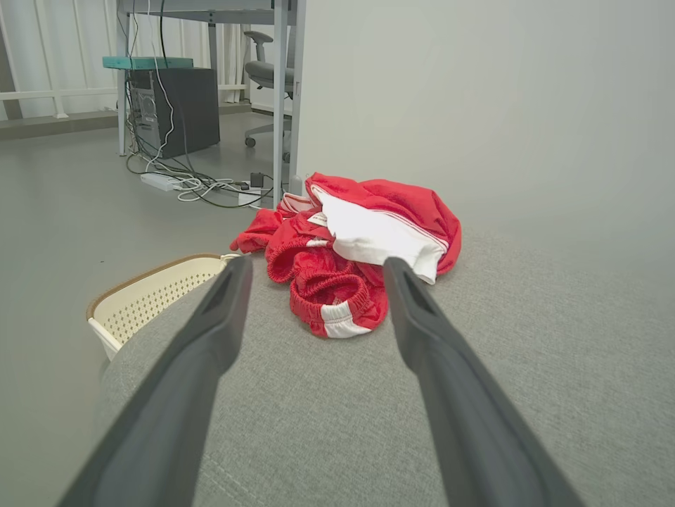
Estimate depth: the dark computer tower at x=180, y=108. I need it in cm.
192.4
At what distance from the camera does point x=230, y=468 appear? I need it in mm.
205
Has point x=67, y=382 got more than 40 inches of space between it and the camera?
No.
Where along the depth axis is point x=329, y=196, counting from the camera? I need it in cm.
35.9
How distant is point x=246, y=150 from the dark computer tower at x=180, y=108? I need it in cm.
44.4
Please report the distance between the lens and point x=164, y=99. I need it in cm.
182.4
